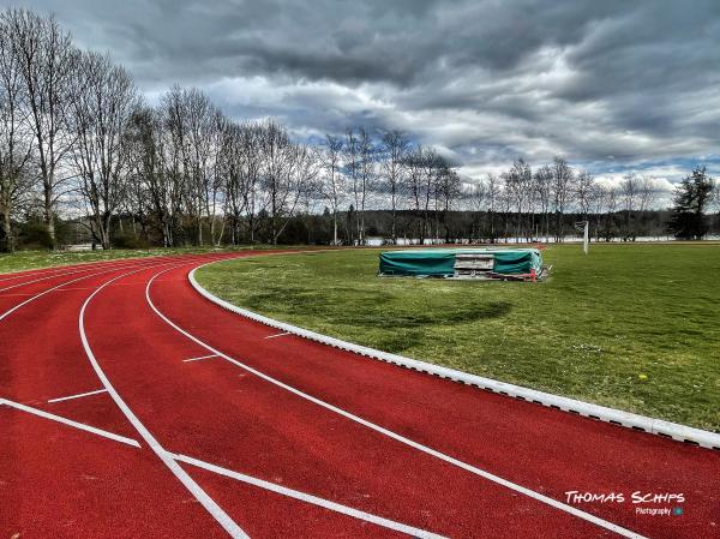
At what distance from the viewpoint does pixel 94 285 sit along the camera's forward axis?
65.6 ft

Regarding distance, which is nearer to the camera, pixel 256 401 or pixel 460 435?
pixel 460 435

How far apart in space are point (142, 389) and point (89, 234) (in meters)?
76.8

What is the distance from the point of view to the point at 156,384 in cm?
752

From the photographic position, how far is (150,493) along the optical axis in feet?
14.4

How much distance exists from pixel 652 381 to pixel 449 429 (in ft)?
13.2

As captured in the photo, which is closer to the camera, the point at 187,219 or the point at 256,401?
the point at 256,401

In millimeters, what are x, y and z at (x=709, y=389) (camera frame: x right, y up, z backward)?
(5642, -1936, -6586)

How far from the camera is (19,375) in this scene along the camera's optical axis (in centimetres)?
805

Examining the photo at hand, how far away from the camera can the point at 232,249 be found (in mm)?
45938

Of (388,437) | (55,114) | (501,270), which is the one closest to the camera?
(388,437)

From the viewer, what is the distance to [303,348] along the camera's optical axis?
381 inches

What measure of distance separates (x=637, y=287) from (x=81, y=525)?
65.7 feet

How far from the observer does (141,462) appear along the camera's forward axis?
4980 millimetres

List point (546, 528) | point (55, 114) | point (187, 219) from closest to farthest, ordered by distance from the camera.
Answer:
1. point (546, 528)
2. point (55, 114)
3. point (187, 219)

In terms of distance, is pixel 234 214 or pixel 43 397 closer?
pixel 43 397

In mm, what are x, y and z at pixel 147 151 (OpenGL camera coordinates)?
(-25072, 13843, -48062)

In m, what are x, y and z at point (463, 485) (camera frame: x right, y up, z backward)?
(1.12, -2.32, -4.39)

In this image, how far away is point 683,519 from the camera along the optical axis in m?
3.79

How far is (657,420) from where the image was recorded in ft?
18.0

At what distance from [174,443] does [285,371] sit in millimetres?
2906

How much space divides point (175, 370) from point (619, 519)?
7638mm

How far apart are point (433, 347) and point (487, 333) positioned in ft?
6.49
